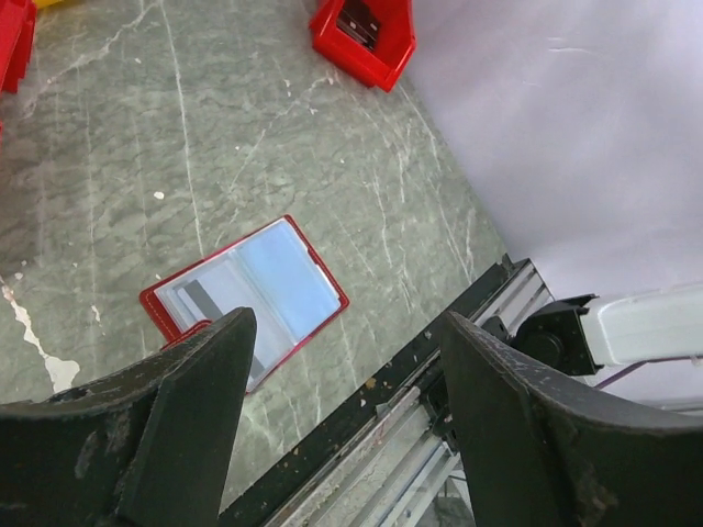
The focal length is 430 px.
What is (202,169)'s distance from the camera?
1.216 feet

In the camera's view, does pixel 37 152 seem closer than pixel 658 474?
No

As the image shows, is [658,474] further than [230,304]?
No

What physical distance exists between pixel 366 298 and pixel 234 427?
1.033 feet

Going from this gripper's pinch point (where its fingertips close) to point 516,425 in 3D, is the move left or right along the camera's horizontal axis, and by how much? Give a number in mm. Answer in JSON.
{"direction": "right", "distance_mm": 31}

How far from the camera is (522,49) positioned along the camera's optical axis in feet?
2.000

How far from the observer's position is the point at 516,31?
0.606 metres

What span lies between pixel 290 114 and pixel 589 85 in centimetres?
41.0

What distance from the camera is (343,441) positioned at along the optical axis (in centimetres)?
37.2

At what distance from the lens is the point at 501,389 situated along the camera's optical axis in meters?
0.092

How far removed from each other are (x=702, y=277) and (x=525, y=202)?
25.3cm

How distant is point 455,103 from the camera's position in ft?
2.278

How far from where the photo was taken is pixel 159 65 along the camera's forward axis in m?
0.382

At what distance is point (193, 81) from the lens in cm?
40.0

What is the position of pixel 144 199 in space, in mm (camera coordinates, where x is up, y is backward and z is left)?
(51, -327, 157)

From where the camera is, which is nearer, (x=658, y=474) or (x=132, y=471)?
(x=658, y=474)

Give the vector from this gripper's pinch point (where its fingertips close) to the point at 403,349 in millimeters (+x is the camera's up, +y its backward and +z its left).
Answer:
(-69, -303, -55)

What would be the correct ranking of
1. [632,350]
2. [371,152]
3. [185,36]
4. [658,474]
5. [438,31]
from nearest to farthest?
1. [658,474]
2. [632,350]
3. [185,36]
4. [371,152]
5. [438,31]

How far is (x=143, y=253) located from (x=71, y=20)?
0.205m

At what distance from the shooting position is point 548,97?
24.01 inches

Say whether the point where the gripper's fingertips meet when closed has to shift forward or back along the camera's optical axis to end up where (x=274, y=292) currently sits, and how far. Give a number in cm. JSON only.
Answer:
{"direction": "forward", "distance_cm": 21.2}

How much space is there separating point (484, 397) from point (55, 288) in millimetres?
275

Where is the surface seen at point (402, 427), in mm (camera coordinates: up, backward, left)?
(-153, -407, -50)

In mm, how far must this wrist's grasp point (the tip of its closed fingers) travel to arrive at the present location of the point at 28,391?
212

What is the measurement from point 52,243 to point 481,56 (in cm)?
61.9

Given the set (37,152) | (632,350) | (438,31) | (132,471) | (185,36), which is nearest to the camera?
(132,471)

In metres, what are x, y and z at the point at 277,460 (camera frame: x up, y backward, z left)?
(-0.145, -0.318, 0.054)
